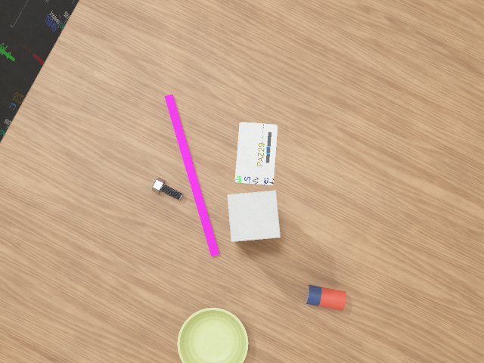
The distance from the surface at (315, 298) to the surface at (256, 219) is 0.202 m.
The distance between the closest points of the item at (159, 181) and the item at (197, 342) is 0.150 m.
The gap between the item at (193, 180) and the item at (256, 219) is 0.023 m.
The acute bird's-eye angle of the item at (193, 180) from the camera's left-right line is 73 degrees.
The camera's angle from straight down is 5 degrees.
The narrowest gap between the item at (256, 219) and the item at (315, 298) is 0.081 m.
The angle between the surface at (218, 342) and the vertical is 90 degrees.
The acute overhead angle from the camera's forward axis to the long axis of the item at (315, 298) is 81 degrees.
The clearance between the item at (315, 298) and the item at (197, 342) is 0.089 m.
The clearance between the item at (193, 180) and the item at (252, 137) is 0.049 m.
